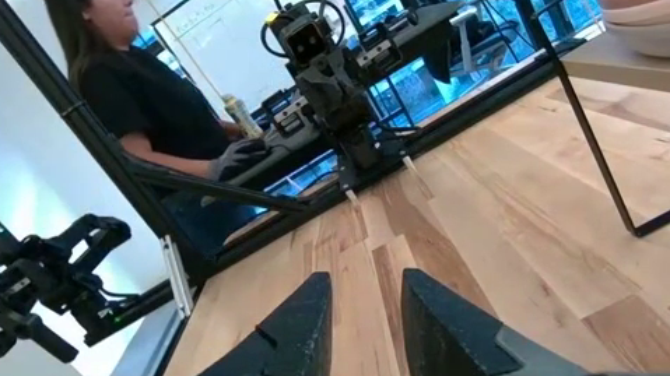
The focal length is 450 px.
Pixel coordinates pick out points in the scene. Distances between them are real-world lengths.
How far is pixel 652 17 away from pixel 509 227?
26.6cm

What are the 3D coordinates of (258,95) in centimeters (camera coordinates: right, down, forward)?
(-57.9, -69.1, 343.5)

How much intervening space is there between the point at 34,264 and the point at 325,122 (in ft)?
1.749

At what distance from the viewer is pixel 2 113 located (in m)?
2.825

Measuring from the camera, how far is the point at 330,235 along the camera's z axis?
2.210 feet

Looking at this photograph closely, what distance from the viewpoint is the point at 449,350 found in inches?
2.83

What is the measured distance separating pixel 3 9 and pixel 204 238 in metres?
0.473

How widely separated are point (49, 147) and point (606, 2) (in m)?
3.369

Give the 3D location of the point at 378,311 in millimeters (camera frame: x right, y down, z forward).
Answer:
(43, 121, 442)

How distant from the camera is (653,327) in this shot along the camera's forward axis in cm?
27.2

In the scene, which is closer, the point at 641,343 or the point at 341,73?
the point at 641,343

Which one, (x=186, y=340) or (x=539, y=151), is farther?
(x=186, y=340)

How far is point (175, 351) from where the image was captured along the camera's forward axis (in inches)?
24.58

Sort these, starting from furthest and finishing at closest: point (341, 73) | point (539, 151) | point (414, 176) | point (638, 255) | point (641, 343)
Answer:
point (414, 176) > point (341, 73) > point (539, 151) > point (638, 255) > point (641, 343)

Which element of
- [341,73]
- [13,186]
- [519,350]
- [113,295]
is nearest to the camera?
[519,350]

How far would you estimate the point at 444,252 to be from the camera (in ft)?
1.541

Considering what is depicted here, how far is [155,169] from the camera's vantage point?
0.771m

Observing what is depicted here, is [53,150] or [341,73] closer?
[341,73]

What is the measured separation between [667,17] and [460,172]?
421 millimetres

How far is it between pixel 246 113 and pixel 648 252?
147.2cm

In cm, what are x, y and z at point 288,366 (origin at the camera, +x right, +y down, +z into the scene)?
(-0.6, 2.4, 6.0)

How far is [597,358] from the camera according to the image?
27.4cm

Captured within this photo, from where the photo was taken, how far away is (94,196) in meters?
3.041
